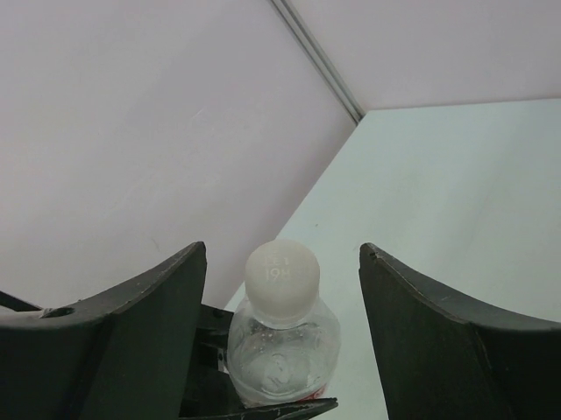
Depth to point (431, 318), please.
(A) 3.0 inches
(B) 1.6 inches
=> (A)
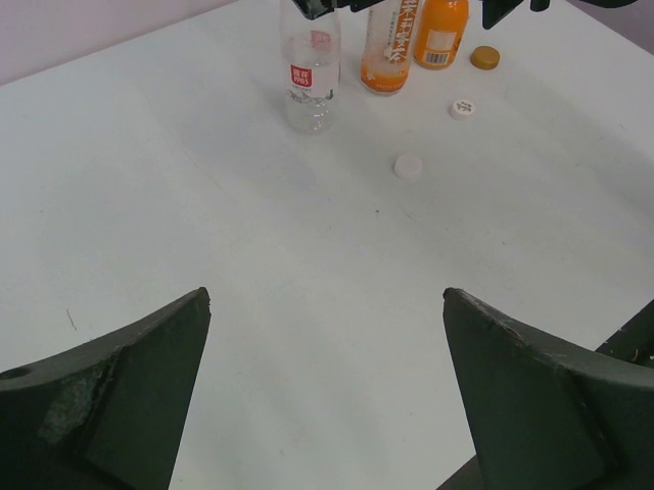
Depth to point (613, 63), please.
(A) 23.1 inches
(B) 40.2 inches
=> (A)
